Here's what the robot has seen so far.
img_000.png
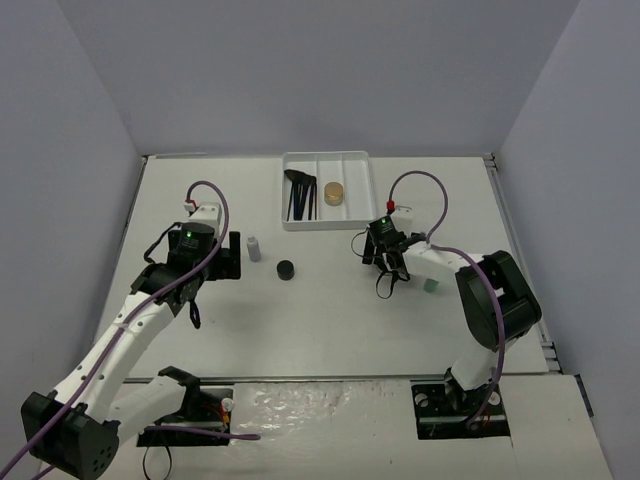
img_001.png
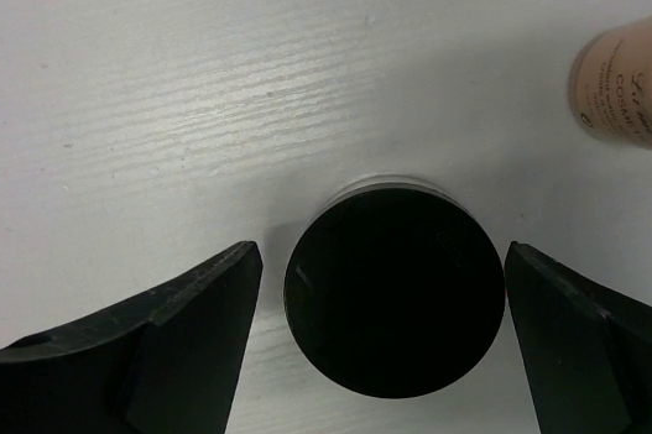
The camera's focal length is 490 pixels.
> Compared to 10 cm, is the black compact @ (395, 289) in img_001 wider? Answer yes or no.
No
